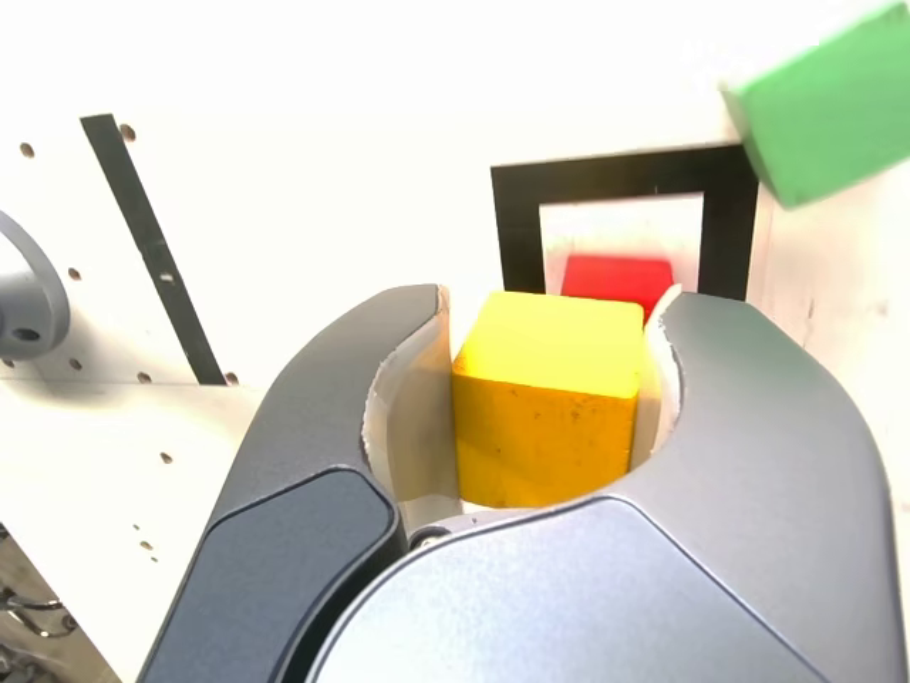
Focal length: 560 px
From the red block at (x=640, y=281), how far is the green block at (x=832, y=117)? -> Roughly 7.9 cm.
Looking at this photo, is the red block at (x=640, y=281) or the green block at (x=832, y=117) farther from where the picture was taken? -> The red block sits farther back.
